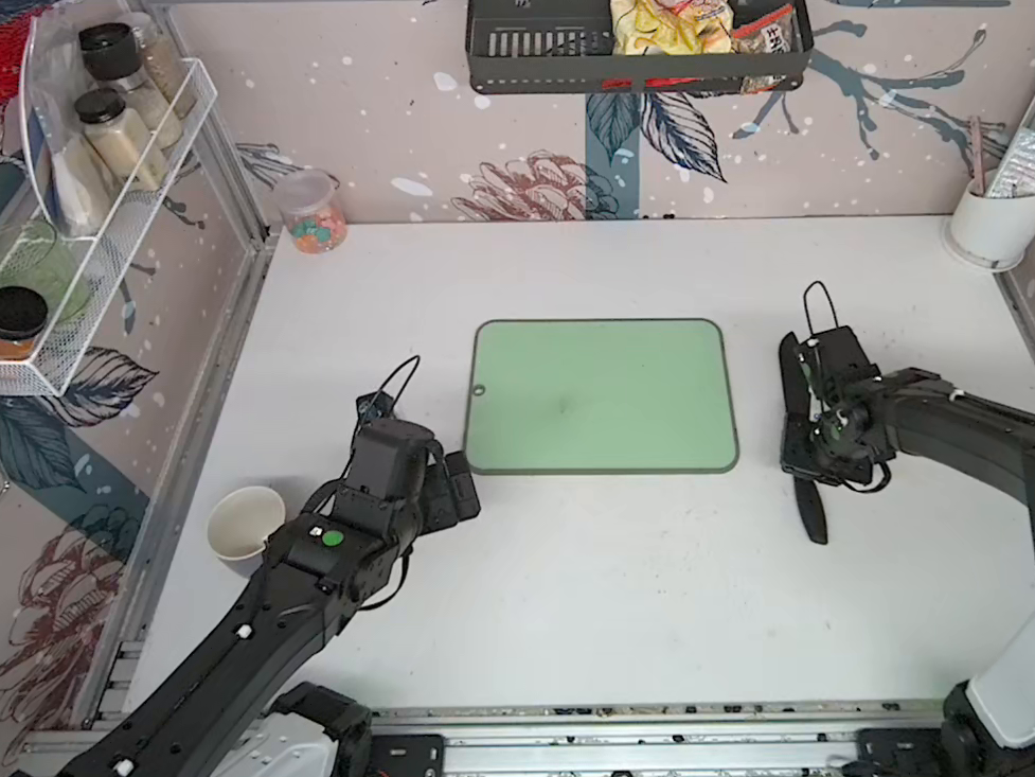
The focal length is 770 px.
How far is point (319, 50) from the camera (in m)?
1.049
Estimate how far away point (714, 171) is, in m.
1.226
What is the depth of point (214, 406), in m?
1.049
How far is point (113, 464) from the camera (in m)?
0.918
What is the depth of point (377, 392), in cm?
76.7
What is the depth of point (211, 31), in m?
1.020
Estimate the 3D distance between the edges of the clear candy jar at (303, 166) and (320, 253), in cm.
13.5
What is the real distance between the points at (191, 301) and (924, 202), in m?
1.148
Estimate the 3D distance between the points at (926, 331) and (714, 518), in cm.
44.0
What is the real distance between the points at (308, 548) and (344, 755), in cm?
20.7
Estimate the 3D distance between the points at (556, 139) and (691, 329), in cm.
35.3
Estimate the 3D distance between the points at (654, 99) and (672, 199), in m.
0.185
